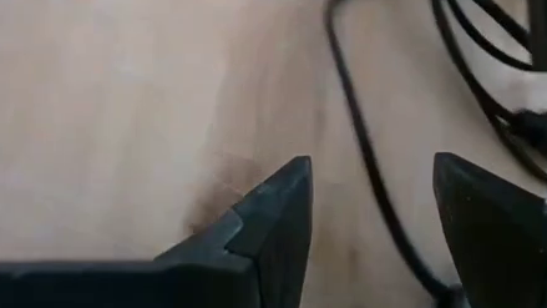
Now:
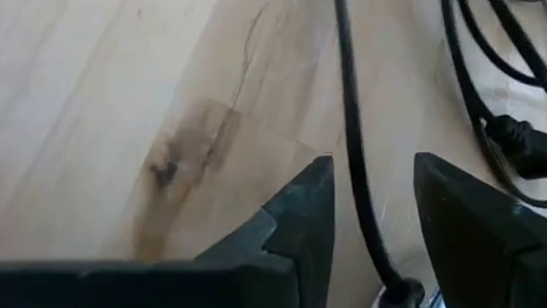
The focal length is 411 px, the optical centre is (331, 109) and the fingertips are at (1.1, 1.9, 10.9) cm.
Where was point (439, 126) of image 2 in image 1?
[456, 134]
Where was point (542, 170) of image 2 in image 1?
out of view
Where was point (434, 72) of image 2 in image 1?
[444, 85]
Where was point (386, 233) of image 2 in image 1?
[420, 241]
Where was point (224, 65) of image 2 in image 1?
[241, 125]
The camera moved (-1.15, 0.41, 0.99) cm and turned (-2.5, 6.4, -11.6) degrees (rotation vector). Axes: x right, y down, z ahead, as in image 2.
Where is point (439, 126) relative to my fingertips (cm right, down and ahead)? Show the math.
Match in image 1: (456, 134)
Lens distortion: small
With the camera's turn undone = (456, 134) rotated by (2.5, -6.4, 11.6) degrees = (402, 135)
Parallax in x = 402 - 439 = -37 px
Pixels from centre = 402 - 331 = 71 px
Depth = (focal length * move right - pixels from centre * move ahead) / parallax = (411 * (-1.15) - 71 * 0.99) / (-37) = (-472.65 - 70.29) / (-37) = -542.94 / (-37) = 14.7 cm
Right of the camera = (x - centre x) * depth / focal length = (439 - 331) * 14.7 / 411 = 3.9 cm
Down from the camera = (y - centre y) * depth / focal length = (126 - 109) * 14.7 / 411 = 0.6 cm
Offset = (right, down, depth) - fingertips = (3.9, 0.6, 14.7) - (1.1, 1.9, 10.9) = (2.8, -1.3, 3.8) cm
Between the fingers? no
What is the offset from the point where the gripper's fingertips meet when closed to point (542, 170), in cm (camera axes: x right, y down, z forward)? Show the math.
Match in image 1: out of view, so can't triangulate
Depth by eye: about 17.9 cm
Right of the camera = (x - centre x) * depth / focal length = (542 - 331) * 17.9 / 411 = 9.2 cm
Down from the camera = (y - centre y) * depth / focal length = (170 - 109) * 17.9 / 411 = 2.7 cm
Offset = (right, down, depth) - fingertips = (9.2, 2.7, 17.9) - (1.1, 1.9, 10.9) = (8.1, 0.8, 7.0) cm
Between the fingers? no
